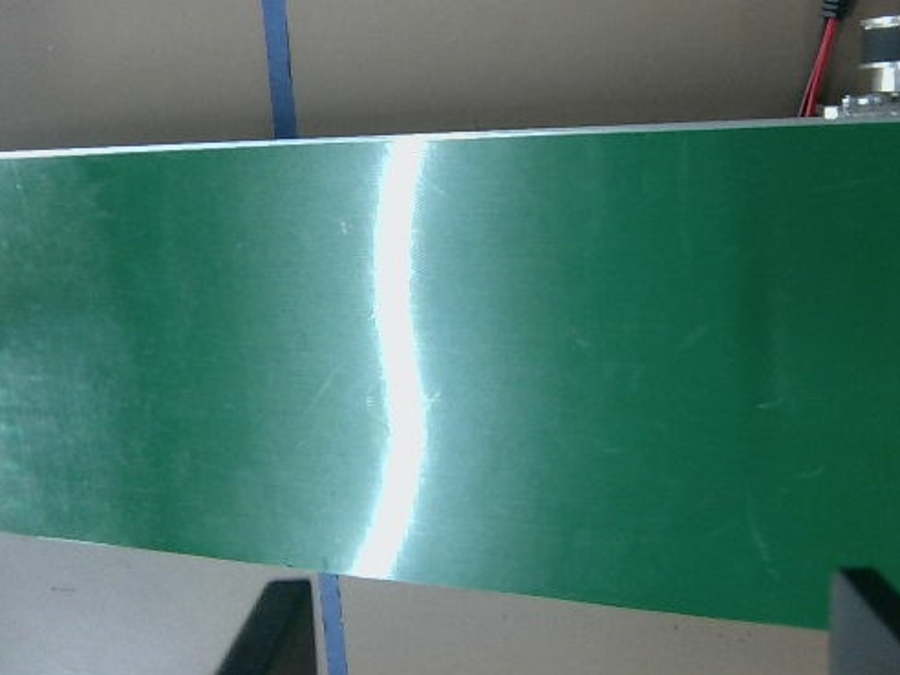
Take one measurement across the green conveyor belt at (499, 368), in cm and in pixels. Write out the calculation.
Actual size ≈ 14.5 cm
Opposite edges: (499, 138), (499, 589)
Apparent size = 589 - 138 = 451 px
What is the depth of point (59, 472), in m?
0.319
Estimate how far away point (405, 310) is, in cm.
26.7
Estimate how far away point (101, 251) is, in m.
0.295
